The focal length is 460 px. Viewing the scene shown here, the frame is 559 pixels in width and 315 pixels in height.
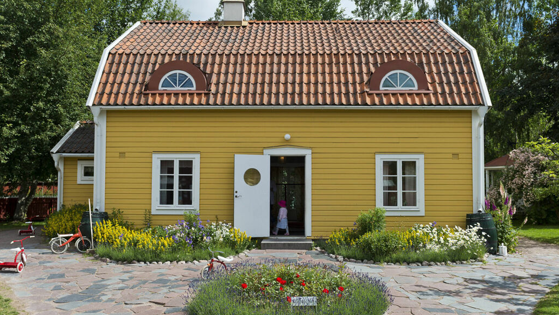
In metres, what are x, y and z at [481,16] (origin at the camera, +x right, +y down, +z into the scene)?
(11.38, -7.95, 25.64)

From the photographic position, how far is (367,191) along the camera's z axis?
40.5ft

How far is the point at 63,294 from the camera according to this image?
7.64m

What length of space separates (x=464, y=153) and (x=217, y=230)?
688cm

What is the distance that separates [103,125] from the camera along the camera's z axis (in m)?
12.5

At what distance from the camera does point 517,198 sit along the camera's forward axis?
19.4 metres

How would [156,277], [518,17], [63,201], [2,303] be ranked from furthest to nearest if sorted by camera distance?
[518,17] > [63,201] > [156,277] > [2,303]

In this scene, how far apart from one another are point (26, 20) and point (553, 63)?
2196 cm

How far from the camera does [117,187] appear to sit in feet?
41.0

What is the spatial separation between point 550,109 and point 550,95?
3.57 feet

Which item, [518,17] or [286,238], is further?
[518,17]

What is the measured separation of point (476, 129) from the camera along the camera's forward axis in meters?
12.2

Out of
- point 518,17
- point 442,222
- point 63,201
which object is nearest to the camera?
point 442,222

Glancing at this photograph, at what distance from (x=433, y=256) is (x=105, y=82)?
9.67m

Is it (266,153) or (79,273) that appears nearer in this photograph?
(79,273)

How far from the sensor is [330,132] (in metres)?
12.5

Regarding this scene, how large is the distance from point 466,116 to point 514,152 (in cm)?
676

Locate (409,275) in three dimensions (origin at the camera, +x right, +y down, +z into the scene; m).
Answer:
(2.54, 2.31, 8.96)

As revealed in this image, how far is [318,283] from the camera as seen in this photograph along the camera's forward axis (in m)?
6.30

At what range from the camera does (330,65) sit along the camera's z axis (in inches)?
517

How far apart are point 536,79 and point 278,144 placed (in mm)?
13298

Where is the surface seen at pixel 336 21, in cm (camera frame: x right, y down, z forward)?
(202, -485, 1620)

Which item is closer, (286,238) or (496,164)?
(286,238)
